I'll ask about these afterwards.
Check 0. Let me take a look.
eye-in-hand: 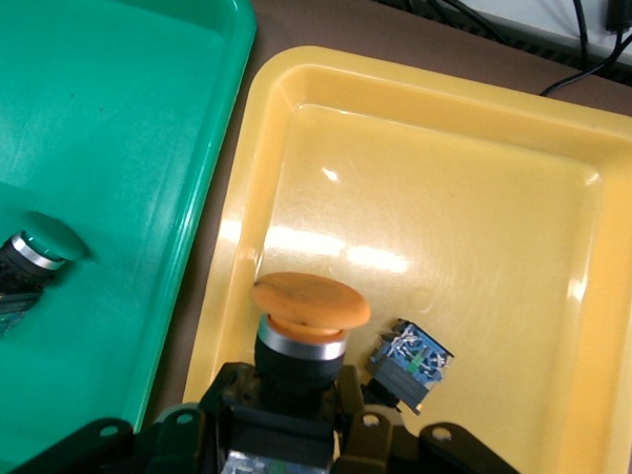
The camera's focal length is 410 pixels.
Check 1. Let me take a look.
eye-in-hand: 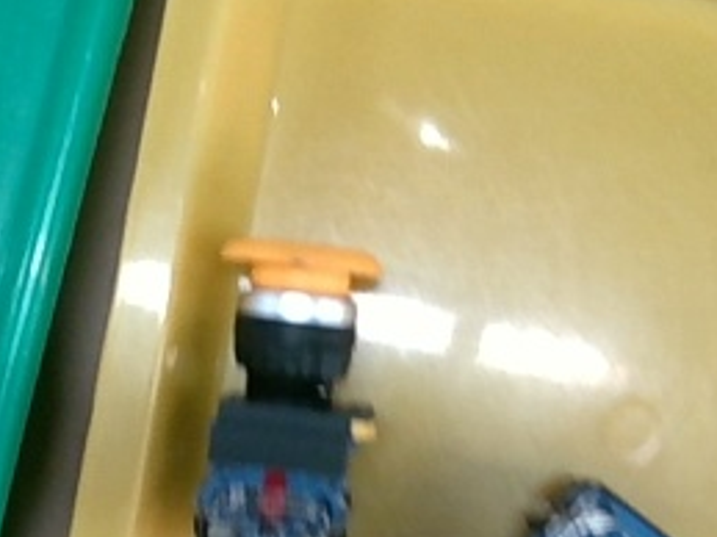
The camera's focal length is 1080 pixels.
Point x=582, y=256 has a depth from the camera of 11.1 inches.
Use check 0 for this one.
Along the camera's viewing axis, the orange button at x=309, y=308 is 5.1 inches out.
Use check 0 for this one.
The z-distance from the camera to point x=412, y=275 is 10.5 inches.
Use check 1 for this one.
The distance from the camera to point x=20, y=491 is 10.7 inches.
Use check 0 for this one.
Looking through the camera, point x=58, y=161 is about 10.2 inches away.
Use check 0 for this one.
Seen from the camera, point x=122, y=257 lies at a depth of 10.1 inches.
